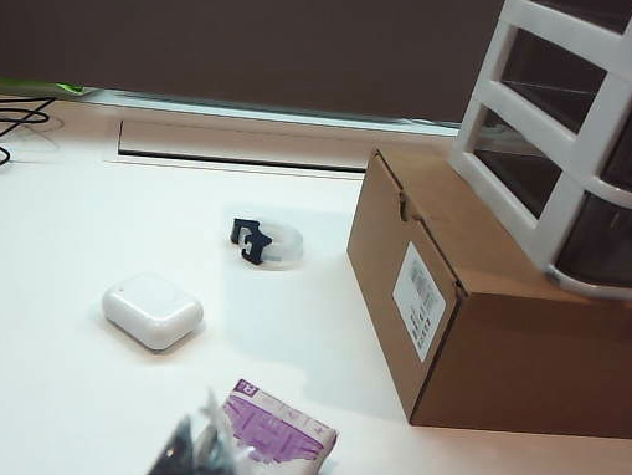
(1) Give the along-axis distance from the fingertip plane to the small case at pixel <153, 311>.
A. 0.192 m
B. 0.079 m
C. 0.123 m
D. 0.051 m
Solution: A
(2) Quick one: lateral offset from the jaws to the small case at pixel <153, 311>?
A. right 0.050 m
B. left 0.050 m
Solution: B
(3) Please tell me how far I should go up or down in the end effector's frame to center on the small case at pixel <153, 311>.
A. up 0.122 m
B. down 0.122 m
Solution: B
